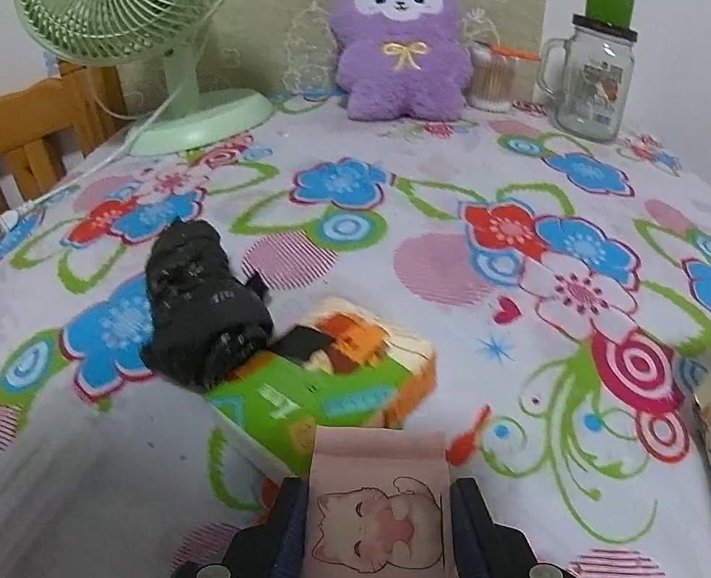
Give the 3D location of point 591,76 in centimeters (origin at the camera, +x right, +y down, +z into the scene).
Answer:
(23.7, -23.6, 38.3)

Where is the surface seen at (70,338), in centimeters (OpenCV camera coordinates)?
(-15.8, 1.9, 20.9)

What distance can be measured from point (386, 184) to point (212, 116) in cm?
22.6

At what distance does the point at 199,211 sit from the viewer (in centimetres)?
30.2

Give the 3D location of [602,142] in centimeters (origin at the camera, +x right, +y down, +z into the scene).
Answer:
(26.5, -17.5, 42.1)

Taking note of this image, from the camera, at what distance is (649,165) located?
1.277 feet

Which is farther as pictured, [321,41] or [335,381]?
[321,41]

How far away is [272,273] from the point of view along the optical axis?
238 mm

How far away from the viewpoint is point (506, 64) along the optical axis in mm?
433

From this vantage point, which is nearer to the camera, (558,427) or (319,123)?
(558,427)

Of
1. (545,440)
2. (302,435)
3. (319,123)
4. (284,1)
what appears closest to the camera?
(302,435)

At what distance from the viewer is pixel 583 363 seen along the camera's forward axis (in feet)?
0.600

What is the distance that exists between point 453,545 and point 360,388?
0.204 ft

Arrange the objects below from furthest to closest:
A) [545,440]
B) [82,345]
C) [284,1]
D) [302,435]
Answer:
[284,1]
[82,345]
[545,440]
[302,435]

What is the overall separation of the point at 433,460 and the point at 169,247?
163 mm

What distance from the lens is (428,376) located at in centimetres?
16.2

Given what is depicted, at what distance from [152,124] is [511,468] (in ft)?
1.543

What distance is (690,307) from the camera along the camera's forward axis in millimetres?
213

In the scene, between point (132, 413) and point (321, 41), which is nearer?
point (132, 413)

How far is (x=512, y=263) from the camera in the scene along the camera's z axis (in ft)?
0.787

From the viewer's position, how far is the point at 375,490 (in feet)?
0.361

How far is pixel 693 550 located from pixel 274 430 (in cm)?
16.3

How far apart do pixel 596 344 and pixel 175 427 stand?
19.4 cm
